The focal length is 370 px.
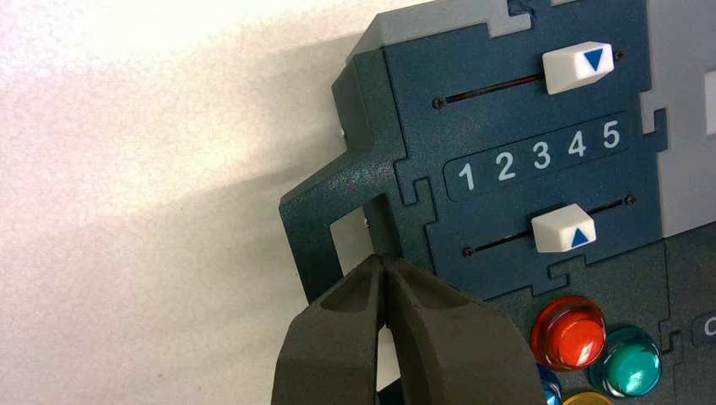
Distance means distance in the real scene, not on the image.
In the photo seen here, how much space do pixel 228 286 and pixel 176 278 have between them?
0.029 m

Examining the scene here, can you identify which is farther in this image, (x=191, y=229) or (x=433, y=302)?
(x=191, y=229)

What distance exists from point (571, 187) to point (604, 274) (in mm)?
42

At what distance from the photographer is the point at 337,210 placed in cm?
12.6

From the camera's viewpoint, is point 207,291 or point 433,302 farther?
point 207,291

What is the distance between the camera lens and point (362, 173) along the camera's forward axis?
0.125 m

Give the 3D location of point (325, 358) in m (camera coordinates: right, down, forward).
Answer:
(-0.006, 0.030, 0.070)

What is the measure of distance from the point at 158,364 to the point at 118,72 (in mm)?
164

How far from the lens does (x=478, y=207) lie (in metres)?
0.135

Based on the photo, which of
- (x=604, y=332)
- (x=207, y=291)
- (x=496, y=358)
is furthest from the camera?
(x=207, y=291)

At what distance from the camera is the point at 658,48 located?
136 millimetres

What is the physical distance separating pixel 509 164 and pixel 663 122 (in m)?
0.067

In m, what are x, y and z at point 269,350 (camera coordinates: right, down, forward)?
(-0.053, 0.090, 0.223)

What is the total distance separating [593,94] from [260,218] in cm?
16.7

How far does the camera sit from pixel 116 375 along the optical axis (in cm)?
21.1

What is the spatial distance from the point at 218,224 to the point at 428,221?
12.6 centimetres

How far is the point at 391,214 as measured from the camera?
13.1cm

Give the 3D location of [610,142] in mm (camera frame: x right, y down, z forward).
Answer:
(97, -24, 139)

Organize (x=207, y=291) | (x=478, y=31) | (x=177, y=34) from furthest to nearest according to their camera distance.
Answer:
1. (x=207, y=291)
2. (x=177, y=34)
3. (x=478, y=31)

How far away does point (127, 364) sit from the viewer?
0.690 ft

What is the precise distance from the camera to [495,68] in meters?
0.126

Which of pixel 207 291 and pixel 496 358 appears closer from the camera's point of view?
pixel 496 358

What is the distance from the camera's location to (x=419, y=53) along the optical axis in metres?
0.121
